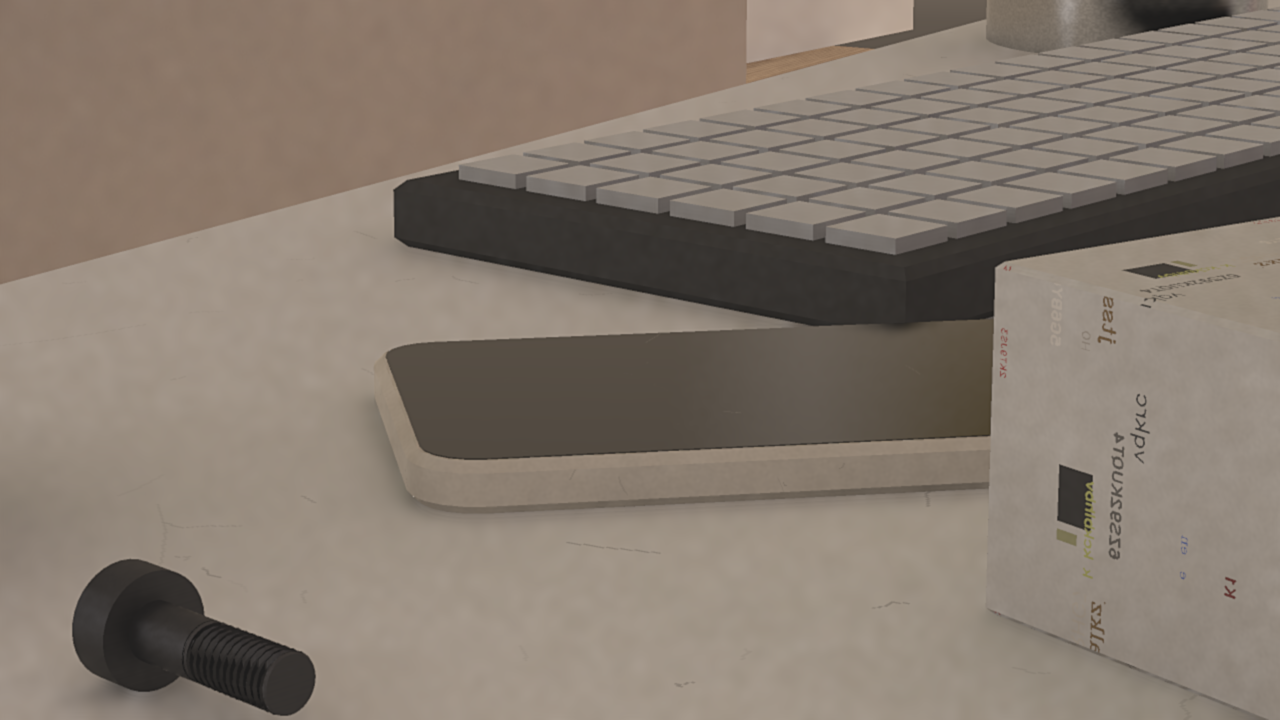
Could you work out the distance between the phone near (690, 416) and the bolt near (174, 639)? Answer in cm. Just the number.
Answer: 12.3
Could you work out the distance between the spot at (880, 462) and the spot at (637, 291)? Answer in cm. Just the number.
Answer: 14.2
Could you work out the distance between the spot at (953, 322) and the spot at (298, 604)? Answer in cm. Just the number.
Answer: 16.1
Could you work out the distance between the spot at (538, 371) and the spot at (463, 358)? Answer in cm. Just the number.
Answer: 1.5
